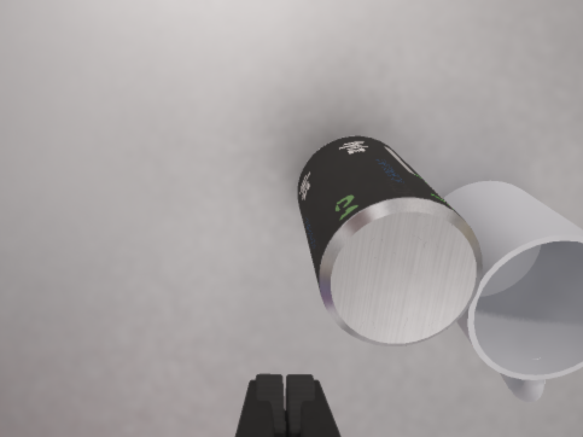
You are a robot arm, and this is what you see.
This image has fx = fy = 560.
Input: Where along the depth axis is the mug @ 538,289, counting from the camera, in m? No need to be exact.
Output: 0.34 metres
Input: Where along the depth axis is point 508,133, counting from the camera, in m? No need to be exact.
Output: 0.33 metres
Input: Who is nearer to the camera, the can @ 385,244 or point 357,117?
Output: the can @ 385,244
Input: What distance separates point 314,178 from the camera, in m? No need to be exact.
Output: 0.29 metres
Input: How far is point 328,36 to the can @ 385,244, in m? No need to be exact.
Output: 0.14 metres
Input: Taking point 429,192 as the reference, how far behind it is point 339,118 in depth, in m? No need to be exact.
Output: 0.09 metres
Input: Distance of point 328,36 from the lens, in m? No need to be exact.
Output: 0.31 metres
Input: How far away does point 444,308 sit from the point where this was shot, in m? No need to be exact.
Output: 0.23 metres
